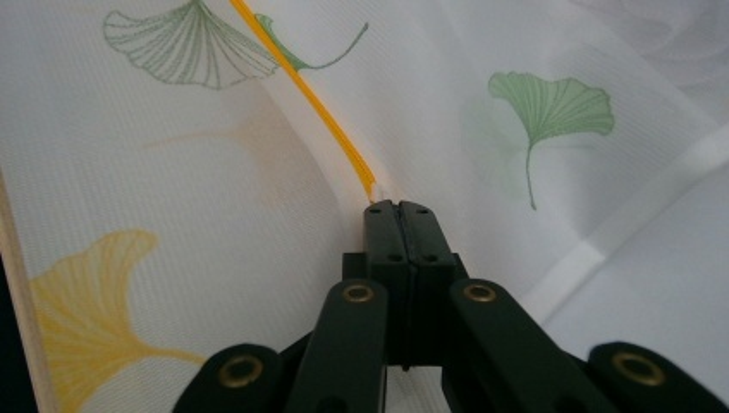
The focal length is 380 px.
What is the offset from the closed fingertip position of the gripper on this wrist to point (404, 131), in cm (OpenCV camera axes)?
(0.5, -3.1, 1.3)

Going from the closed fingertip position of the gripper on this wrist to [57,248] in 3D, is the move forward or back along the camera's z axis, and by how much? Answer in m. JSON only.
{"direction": "back", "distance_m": 0.023}

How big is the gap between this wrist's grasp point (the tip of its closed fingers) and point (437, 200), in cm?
1.8

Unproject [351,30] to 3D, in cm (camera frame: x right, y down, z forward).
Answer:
(-0.5, -6.9, 14.6)

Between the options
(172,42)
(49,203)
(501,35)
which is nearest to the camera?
(49,203)

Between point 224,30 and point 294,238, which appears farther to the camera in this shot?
point 224,30

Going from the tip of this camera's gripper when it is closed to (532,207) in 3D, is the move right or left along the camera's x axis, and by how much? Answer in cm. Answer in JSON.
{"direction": "right", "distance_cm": 5.5}

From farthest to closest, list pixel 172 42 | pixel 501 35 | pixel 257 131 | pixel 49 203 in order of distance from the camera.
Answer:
pixel 501 35
pixel 172 42
pixel 257 131
pixel 49 203

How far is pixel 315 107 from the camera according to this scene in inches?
4.98

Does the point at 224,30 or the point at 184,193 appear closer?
the point at 184,193

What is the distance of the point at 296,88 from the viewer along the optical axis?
0.129 metres

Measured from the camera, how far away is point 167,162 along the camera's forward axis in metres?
0.103

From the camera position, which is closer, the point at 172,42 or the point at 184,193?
the point at 184,193

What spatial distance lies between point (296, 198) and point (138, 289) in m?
0.045

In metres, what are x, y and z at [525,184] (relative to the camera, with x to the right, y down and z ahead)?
(0.063, -0.008, 0.145)

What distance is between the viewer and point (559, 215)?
0.142m

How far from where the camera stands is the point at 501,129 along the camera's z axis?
5.97 inches

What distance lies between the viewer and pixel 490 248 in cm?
12.8

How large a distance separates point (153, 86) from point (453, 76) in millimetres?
112

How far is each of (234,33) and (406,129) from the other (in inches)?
2.79

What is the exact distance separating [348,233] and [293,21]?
8.6 centimetres

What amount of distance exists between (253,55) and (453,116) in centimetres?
7.5

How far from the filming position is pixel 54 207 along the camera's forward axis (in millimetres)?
93

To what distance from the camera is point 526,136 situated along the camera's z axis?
15.2 centimetres

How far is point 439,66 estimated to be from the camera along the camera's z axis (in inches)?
5.90

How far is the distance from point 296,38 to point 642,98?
131 millimetres

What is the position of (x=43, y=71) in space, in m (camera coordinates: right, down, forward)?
(-0.111, -0.047, 0.129)
